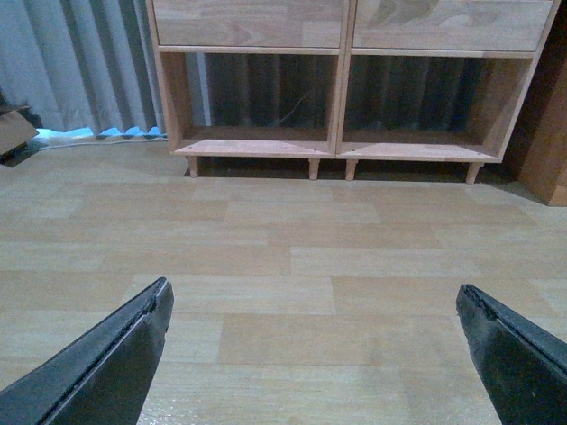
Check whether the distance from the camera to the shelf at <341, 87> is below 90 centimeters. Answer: No.
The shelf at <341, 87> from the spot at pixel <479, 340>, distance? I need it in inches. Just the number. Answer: 45.6
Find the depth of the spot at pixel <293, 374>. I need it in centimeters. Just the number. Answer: 64.9
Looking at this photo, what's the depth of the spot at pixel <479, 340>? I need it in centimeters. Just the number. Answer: 9.1
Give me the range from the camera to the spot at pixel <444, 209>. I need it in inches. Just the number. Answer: 46.1
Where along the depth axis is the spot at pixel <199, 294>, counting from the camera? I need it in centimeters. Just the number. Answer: 81.6
